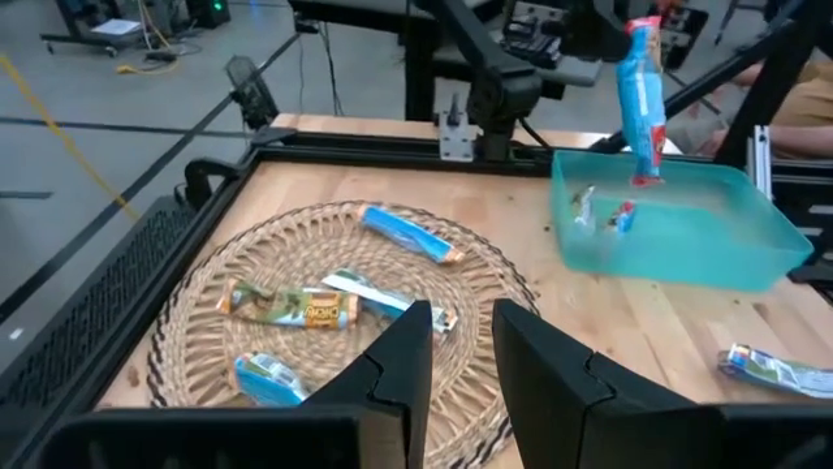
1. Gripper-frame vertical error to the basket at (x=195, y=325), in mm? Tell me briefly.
It's 160 mm down in the gripper's frame.
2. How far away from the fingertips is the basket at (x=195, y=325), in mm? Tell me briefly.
The basket at (x=195, y=325) lies roughly 376 mm from the fingertips.
